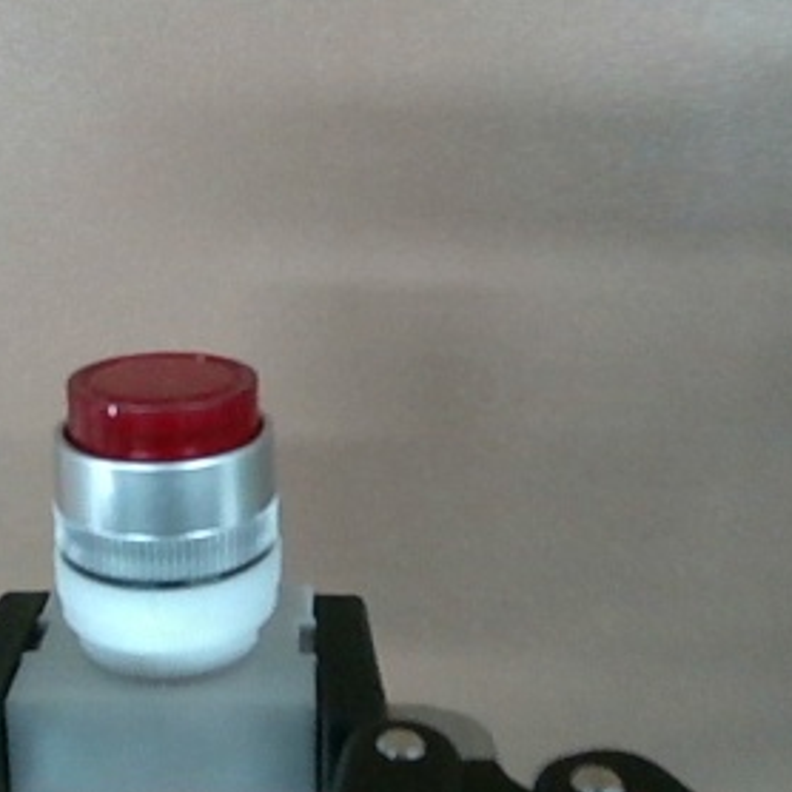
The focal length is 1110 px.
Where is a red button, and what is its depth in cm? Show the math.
Pixel: (169, 405)
Opposite edges: (69, 407), (257, 407)
Size in the image = 257 - 69 = 188 px
Real size ≈ 2.2 cm
Depth = focal length × real size / size in the image = 1110 × 2.2 / 188 = 13.0 cm
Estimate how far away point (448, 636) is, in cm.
26.3
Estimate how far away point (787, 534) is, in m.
0.261
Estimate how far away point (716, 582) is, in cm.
26.3
